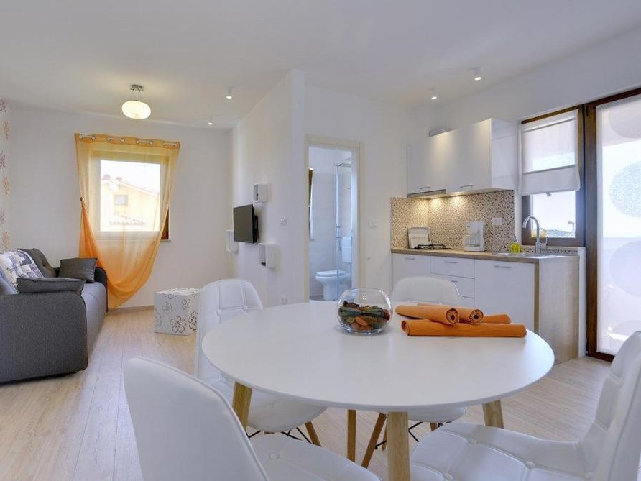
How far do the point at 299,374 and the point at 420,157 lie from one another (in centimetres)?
393

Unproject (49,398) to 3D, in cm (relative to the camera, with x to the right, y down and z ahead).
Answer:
(-180, 105, 242)

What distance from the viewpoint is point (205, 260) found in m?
5.73

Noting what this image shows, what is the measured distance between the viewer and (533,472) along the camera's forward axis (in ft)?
3.26

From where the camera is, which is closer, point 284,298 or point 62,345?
point 62,345

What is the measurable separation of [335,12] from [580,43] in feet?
6.91

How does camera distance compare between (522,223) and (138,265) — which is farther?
(138,265)

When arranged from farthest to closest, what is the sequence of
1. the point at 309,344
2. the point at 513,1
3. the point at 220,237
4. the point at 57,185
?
the point at 220,237 → the point at 57,185 → the point at 513,1 → the point at 309,344

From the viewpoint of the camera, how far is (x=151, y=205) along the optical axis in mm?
5278

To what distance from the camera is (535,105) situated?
359 cm

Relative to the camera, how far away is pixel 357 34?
116 inches

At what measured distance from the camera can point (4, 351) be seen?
2554 millimetres

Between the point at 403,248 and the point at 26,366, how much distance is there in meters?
3.72

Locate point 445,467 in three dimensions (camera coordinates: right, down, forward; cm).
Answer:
(34, 62, 101)

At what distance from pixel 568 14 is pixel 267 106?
2.81 m

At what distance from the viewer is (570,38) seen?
3021mm

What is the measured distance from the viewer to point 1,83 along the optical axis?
3.80m

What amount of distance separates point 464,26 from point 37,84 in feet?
13.8

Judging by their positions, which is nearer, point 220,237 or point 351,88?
point 351,88

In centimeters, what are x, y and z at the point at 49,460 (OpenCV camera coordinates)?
(-131, 106, 177)

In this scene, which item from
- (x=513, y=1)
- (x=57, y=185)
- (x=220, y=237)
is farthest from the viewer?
(x=220, y=237)

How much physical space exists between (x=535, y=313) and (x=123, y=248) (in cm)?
492

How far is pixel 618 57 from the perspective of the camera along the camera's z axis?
3.02 m
